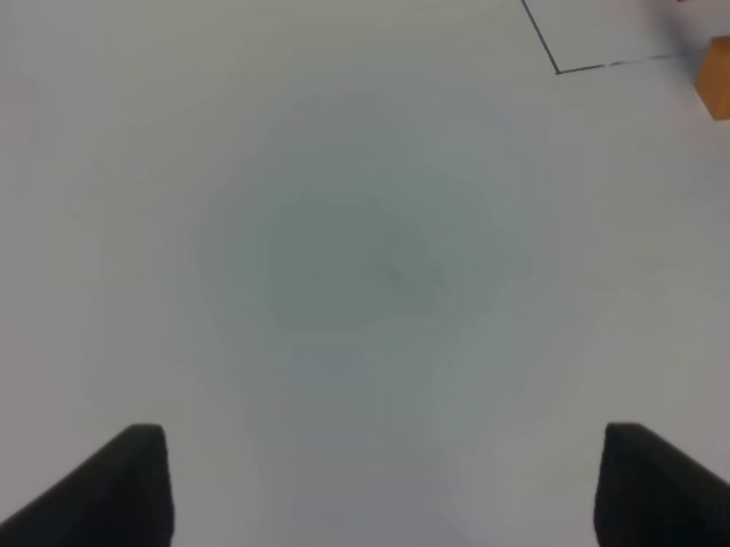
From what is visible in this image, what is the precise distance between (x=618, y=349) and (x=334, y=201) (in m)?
0.199

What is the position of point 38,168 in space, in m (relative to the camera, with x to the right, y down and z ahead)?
(-0.231, -0.072, 0.497)

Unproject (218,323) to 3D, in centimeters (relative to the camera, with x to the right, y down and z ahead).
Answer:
(-8.6, 3.2, 41.3)

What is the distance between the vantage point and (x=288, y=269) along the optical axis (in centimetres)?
43.2

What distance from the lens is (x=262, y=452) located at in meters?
0.365

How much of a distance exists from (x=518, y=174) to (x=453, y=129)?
0.199 feet

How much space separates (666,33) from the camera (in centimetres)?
53.7

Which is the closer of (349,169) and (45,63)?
(349,169)

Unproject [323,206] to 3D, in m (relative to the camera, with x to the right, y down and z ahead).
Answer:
(-0.027, -0.042, 0.459)

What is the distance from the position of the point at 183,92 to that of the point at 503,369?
0.323 m

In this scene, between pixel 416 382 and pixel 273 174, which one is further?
pixel 273 174

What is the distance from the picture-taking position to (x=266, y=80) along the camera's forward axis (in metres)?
0.535

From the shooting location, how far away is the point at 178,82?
1.770 feet

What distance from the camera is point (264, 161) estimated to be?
486 mm

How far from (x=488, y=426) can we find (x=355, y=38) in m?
0.337

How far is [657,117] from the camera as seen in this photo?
1.600ft

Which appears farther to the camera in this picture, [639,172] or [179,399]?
[639,172]

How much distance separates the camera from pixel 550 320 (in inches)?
15.75

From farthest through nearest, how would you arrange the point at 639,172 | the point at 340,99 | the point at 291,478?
the point at 340,99
the point at 639,172
the point at 291,478

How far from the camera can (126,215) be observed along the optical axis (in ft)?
1.528

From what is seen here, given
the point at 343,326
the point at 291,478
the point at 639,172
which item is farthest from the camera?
the point at 639,172

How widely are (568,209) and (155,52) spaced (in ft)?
1.141

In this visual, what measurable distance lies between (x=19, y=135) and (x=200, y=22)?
0.171 metres
